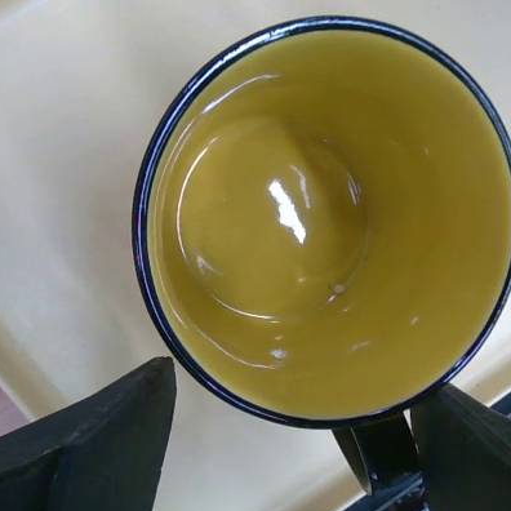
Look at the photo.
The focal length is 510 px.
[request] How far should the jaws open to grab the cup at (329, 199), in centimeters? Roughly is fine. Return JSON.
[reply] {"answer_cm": 9}
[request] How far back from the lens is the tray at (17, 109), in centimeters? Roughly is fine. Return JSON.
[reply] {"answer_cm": 16}
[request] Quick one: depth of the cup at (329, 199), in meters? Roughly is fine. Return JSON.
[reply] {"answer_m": 0.18}
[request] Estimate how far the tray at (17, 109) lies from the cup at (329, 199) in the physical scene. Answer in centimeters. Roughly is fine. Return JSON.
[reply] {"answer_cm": 11}
